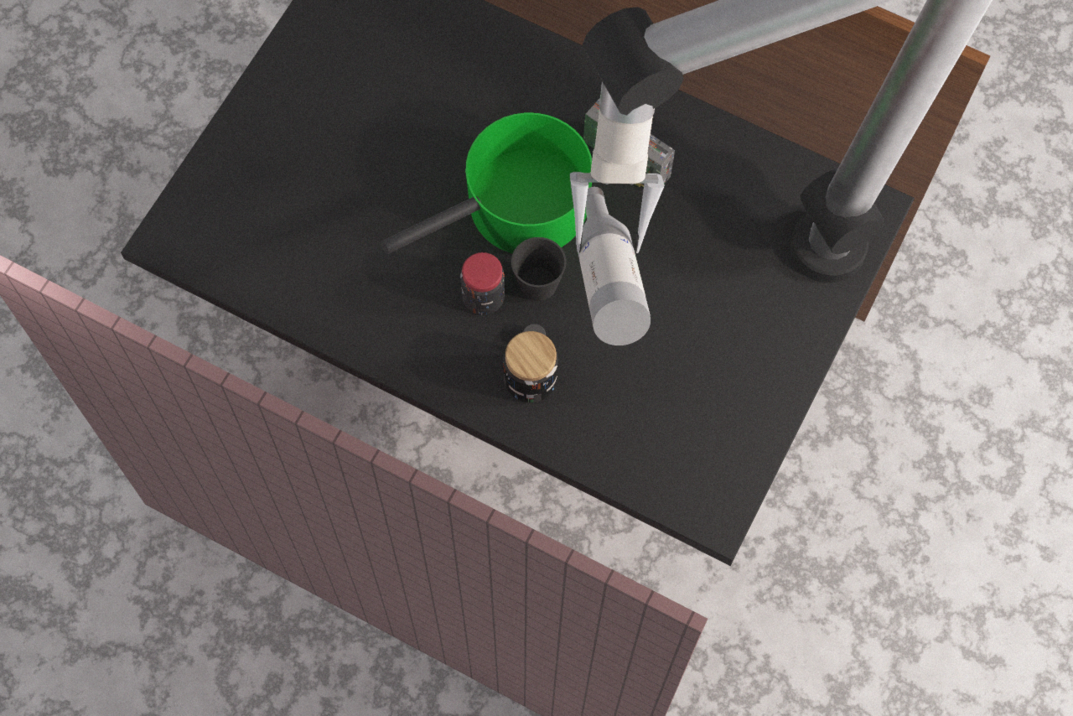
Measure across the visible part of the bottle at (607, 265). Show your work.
Actual size: about 7.3 cm
Opposite edges: (582, 271), (635, 260)
Size in pixels = sqrt((635 - 582)^2 + (271 - 260)^2) = 54 px
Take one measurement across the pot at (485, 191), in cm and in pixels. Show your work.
Actual size: about 17.6 cm
Opposite edges: (485, 128), (486, 239)
Size in pixels = sqrt((486 - 485)^2 + (239 - 128)^2) = 111 px
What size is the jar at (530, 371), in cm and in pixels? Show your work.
Actual size: about 11.4 cm
Opposite edges: (530, 331), (530, 402)
Size in pixels = 402 - 331 = 71 px
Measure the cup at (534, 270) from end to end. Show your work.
Actual size: about 9.7 cm
Opposite edges: (524, 294), (549, 239)
Size in pixels = sqrt((549 - 524)^2 + (294 - 239)^2) = 60 px
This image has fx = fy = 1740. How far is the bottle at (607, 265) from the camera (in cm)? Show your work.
Depth = focal length * actual size / size in pixels = 1740 * 7.3 / 54 = 235.2 cm
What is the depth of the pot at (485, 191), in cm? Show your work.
Depth = focal length * actual size / size in pixels = 1740 * 17.6 / 111 = 275.9 cm
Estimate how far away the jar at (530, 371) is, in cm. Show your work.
Depth = focal length * actual size / size in pixels = 1740 * 11.4 / 71 = 279.4 cm
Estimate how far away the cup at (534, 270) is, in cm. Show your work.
Depth = focal length * actual size / size in pixels = 1740 * 9.7 / 60 = 281.3 cm
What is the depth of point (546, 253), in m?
2.76
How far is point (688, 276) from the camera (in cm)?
279.5
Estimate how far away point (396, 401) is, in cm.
357.0
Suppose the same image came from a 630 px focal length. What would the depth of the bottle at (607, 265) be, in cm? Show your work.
Depth = focal length * actual size / size in pixels = 630 * 7.3 / 54 = 85.2 cm
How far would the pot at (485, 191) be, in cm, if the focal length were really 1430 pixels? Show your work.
Depth = focal length * actual size / size in pixels = 1430 * 17.6 / 111 = 226.7 cm
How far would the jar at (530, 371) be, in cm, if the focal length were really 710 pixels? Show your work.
Depth = focal length * actual size / size in pixels = 710 * 11.4 / 71 = 114.0 cm
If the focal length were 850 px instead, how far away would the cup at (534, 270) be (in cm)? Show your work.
Depth = focal length * actual size / size in pixels = 850 * 9.7 / 60 = 137.4 cm
